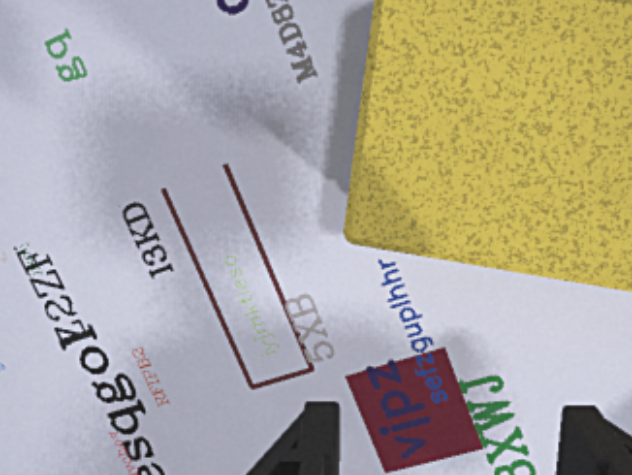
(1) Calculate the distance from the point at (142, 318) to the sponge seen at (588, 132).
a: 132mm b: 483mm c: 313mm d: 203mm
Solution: a
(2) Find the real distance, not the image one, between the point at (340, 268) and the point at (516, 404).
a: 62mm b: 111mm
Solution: a
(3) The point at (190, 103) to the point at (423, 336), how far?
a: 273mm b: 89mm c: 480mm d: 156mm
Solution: b
